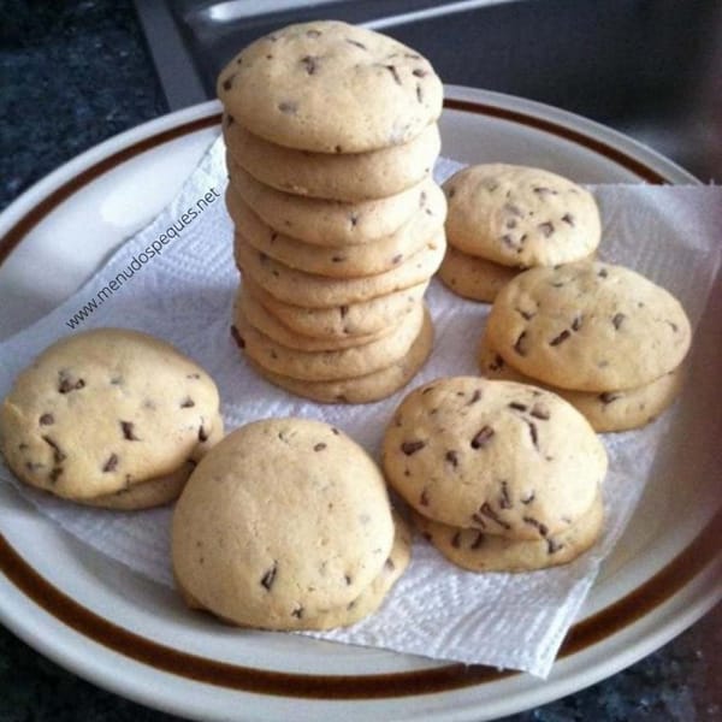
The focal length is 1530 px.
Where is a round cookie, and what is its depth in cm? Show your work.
Position in the image: (361, 601)
Opposite edges: (193, 608), (407, 567)
Size in pixels = sqrt((407 - 193)^2 + (608 - 567)^2) = 218 px
Actual size ≈ 6.2 cm
Depth = focal length * actual size / size in pixels = 1530 * 6.2 / 218 = 43.5 cm
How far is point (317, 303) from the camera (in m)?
0.475
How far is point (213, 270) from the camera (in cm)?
56.0
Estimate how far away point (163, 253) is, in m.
0.563
